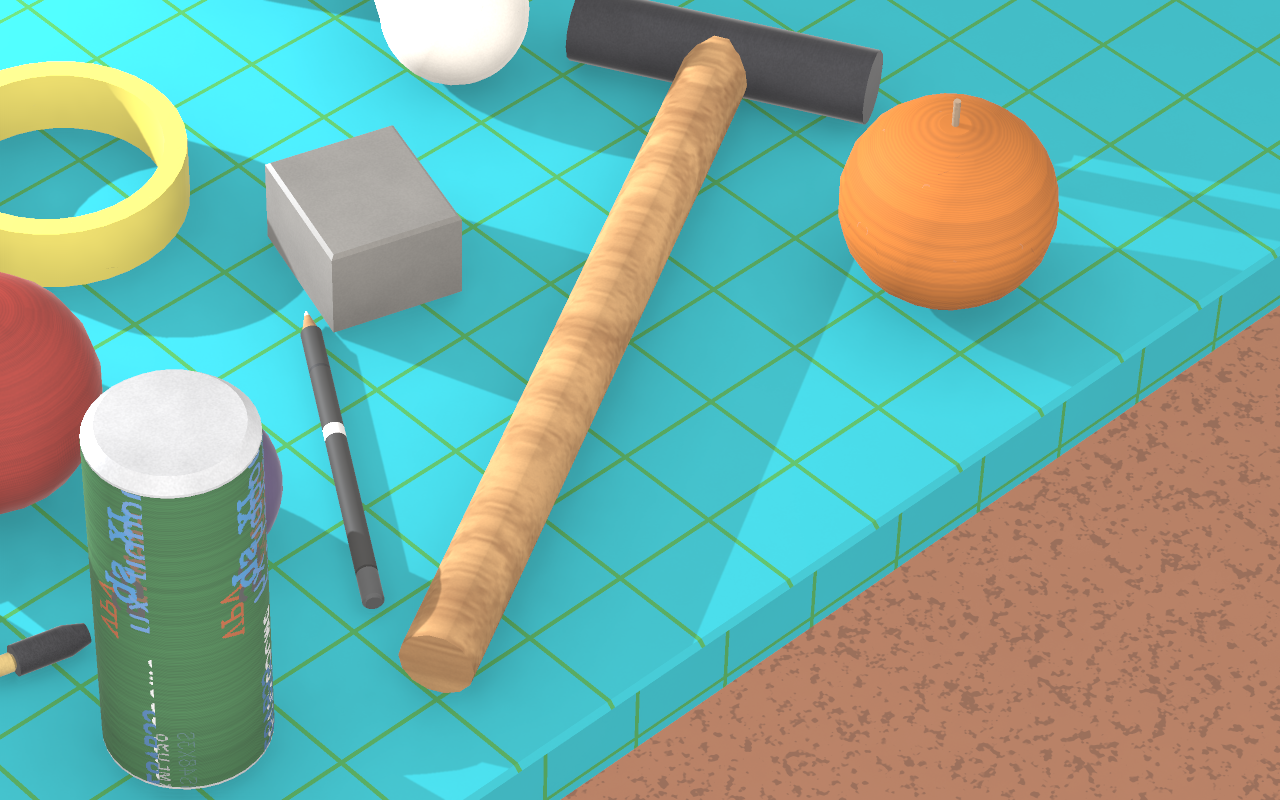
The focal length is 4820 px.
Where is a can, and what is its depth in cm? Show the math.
Position in the image: (179, 577)
Edges: (91, 586), (267, 572)
Apparent span = sqrt((267 - 91)**2 + (586 - 572)**2) = 177 px
Actual span ~ 5.2 cm
Depth = focal length * actual span / apparent span = 4820 * 5.2 / 177 = 141.6 cm
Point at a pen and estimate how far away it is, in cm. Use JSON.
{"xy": [341, 465], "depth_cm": 157.2}
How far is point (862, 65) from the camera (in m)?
1.698
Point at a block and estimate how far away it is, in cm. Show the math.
Position in the image: (364, 228)
Edges: (337, 142), (392, 313)
Apparent span = sqrt((392 - 337)**2 + (313 - 142)**2) = 180 px
Actual span ~ 6.3 cm
Depth = focal length * actual span / apparent span = 4820 * 6.3 / 180 = 168.7 cm
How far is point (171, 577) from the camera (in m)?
1.409
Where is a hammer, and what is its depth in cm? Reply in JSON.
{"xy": [617, 284], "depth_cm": 161.3}
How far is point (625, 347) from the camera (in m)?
1.607
